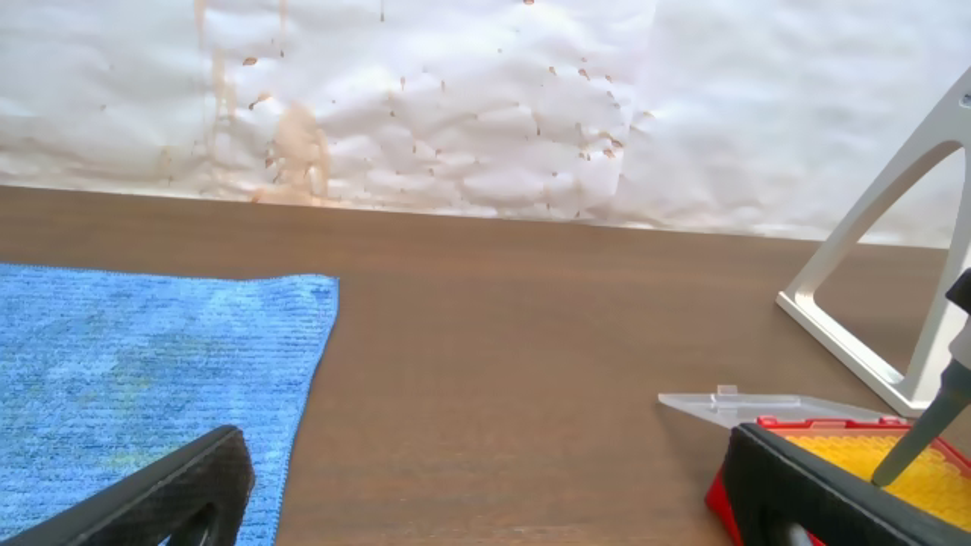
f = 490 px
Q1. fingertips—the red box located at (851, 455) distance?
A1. roughly 11.0 inches

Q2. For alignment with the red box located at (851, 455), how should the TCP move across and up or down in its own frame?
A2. right by 7.9 inches, down by 5.4 inches

